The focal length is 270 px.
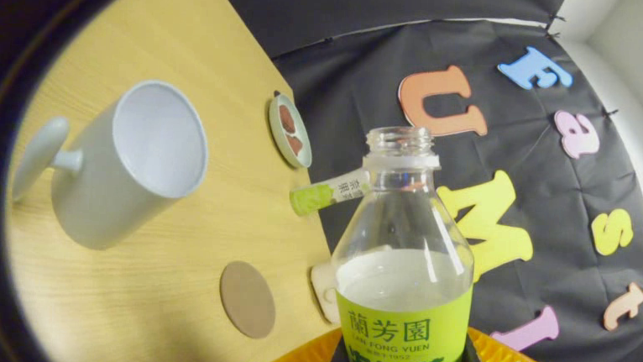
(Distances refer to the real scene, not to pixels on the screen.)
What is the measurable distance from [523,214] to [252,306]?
2.586ft

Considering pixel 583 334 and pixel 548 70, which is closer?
pixel 583 334

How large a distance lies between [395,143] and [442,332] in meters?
0.090

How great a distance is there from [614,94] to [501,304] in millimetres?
1545

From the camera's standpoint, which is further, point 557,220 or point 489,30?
point 489,30

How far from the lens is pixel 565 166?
65.3 cm

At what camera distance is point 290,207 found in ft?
1.805

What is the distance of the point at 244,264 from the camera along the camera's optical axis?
335mm

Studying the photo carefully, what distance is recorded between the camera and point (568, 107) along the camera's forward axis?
2.355 ft

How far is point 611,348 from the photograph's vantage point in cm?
33.7

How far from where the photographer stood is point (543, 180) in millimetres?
660

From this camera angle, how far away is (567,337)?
44.8 centimetres

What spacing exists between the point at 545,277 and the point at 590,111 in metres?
0.880

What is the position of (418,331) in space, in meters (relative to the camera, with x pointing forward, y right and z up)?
(0.082, 0.033, -0.064)

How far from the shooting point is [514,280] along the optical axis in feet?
1.936

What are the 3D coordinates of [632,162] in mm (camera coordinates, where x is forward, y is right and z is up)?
(584, 1319, 199)

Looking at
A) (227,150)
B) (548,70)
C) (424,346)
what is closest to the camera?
(424,346)

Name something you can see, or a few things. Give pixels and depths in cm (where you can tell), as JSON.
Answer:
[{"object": "coaster", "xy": [248, 299], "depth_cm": 30.2}, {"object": "cup", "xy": [124, 164]}, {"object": "table", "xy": [141, 320]}]
